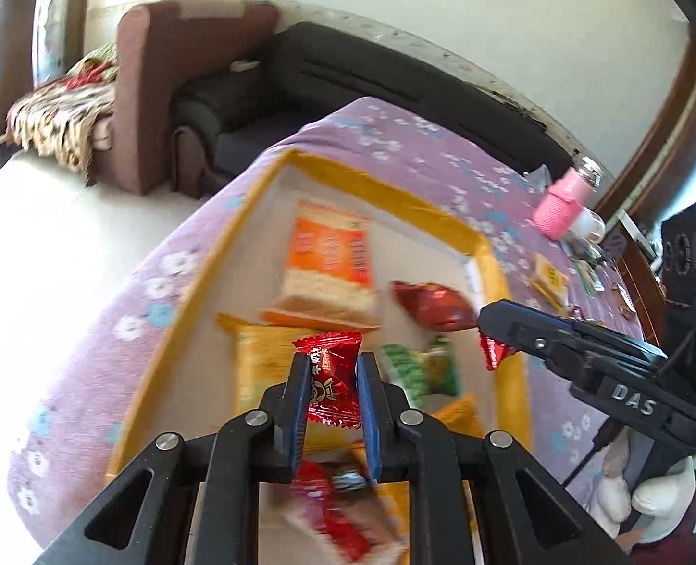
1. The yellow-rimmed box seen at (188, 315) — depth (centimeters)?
13.5
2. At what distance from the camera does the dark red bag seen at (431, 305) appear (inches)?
8.1
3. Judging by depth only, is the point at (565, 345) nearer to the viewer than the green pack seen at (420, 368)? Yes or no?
yes
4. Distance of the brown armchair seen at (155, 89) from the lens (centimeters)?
77.7
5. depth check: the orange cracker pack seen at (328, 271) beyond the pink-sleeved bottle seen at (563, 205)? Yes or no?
no
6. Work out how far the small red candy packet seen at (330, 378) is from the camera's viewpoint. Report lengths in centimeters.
12.0
